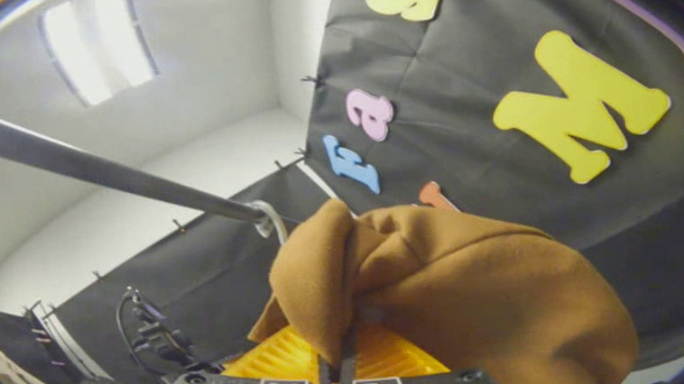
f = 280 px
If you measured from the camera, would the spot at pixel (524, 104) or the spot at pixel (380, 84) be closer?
The spot at pixel (524, 104)
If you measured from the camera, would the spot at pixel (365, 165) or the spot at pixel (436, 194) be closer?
The spot at pixel (436, 194)
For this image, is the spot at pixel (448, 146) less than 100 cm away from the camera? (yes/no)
Yes
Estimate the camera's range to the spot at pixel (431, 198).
~77.1 cm
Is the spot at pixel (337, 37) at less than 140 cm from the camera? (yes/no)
Yes
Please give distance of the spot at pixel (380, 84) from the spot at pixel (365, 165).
~32.7 cm
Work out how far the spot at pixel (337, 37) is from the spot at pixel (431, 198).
~65.3 cm
